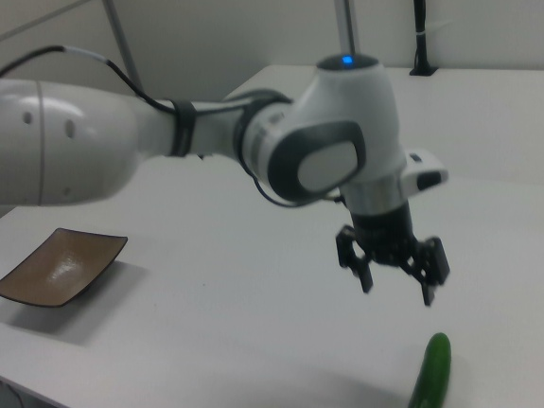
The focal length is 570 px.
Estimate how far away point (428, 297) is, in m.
0.760
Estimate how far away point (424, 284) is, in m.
0.744
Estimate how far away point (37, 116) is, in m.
0.465
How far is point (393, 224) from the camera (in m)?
0.696
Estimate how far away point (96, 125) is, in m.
0.484
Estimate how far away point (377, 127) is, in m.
0.622
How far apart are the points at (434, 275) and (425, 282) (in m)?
0.020
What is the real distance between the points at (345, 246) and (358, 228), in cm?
7.1
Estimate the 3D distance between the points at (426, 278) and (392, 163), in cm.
17.8
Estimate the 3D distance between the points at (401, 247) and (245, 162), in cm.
23.0
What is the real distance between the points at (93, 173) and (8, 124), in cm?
7.5
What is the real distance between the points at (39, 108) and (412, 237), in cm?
45.4
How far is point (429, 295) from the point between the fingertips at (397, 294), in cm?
5.5
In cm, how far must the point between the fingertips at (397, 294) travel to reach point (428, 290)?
5.7
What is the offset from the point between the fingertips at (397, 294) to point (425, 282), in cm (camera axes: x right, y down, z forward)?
2.6, -2.7, -5.9
